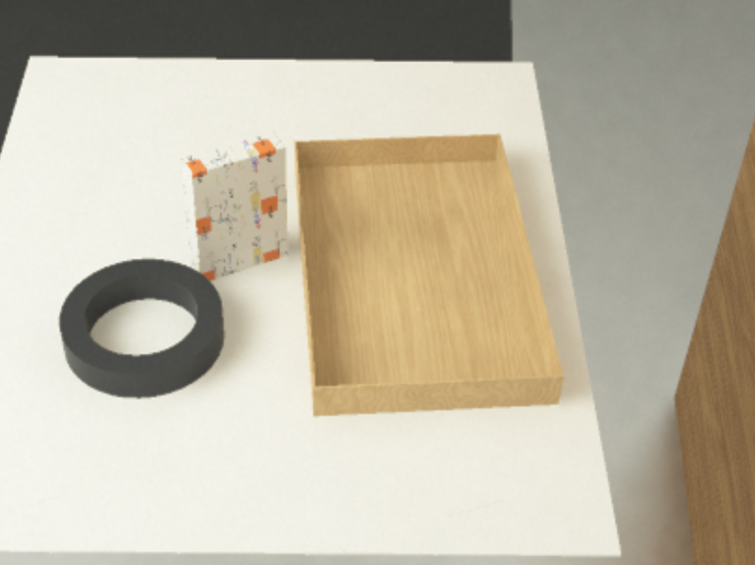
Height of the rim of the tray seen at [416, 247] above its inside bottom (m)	0.026 m
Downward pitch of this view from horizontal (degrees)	44 degrees
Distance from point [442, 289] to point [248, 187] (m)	0.158 m
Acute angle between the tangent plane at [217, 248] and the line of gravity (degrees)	0 degrees
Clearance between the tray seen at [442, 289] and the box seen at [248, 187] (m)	0.010 m
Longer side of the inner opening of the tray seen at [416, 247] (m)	0.253 m
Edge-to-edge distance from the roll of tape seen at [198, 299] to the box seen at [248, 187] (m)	0.009 m
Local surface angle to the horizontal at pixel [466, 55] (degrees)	3 degrees
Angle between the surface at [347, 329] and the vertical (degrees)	90 degrees
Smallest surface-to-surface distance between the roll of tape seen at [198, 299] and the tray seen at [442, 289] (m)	0.057 m
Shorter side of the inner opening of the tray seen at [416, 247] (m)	0.159 m
